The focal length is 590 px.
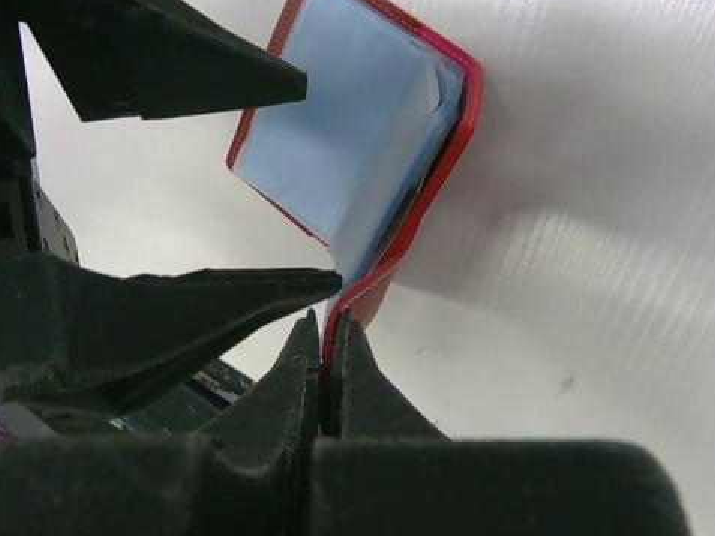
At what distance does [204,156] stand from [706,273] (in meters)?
0.225

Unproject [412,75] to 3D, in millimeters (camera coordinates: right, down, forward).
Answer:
(20, -71, 214)

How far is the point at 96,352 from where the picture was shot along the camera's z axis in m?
0.102

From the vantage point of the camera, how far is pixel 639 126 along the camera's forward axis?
0.608ft

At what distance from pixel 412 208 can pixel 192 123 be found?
0.566ft

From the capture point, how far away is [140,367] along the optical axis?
0.116 meters

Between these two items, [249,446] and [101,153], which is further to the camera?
[101,153]

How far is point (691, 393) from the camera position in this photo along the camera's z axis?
0.660ft

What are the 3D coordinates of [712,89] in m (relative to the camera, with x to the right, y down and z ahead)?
(0.106, -0.053, 0.172)

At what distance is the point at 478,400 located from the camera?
9.79 inches

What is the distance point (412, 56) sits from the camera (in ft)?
0.699

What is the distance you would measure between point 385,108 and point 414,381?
11.9 cm

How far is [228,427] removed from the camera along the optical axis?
0.266ft

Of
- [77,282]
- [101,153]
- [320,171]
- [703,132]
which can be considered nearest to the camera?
[77,282]

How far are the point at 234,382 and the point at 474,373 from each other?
151 millimetres

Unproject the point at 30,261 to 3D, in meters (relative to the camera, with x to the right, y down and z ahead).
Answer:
(-0.051, -0.001, 0.091)

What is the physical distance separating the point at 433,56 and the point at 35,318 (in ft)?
0.541

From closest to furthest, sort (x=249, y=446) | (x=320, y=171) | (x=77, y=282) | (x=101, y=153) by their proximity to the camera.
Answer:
(x=249, y=446), (x=77, y=282), (x=320, y=171), (x=101, y=153)

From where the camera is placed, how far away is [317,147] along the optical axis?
0.249 meters

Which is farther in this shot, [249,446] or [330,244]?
[330,244]

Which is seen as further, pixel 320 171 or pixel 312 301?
pixel 320 171

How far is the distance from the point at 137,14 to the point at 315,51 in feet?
0.302

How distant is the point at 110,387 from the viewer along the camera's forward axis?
14.3 centimetres
